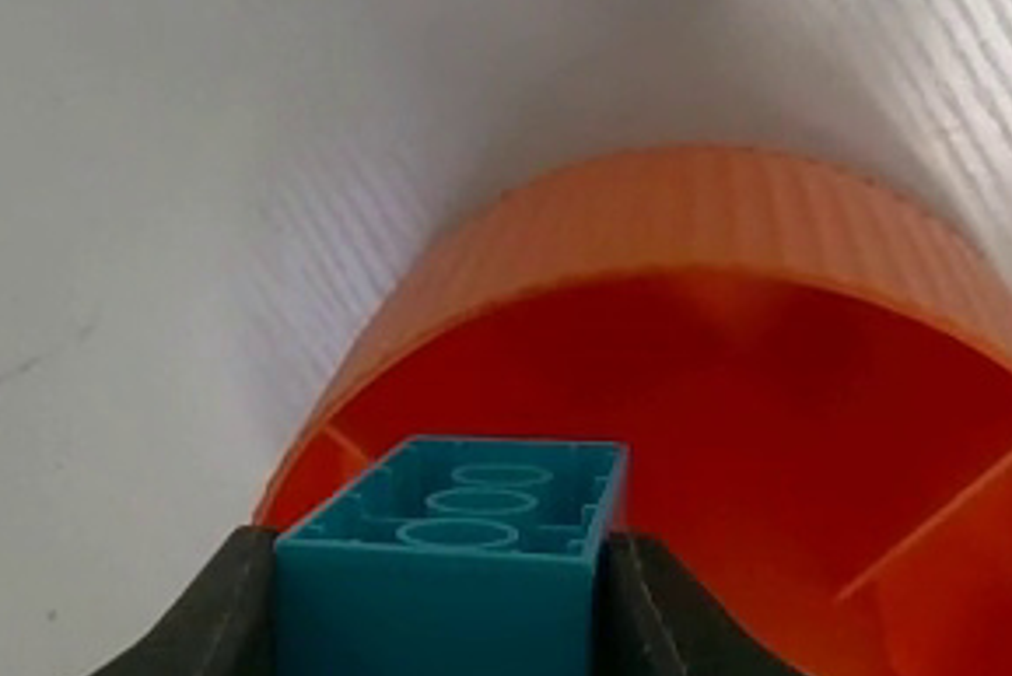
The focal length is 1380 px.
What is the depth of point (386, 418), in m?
0.260
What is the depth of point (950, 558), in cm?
25.6
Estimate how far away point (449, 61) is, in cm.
27.2
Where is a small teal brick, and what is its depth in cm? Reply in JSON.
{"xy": [432, 586], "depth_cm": 13.2}
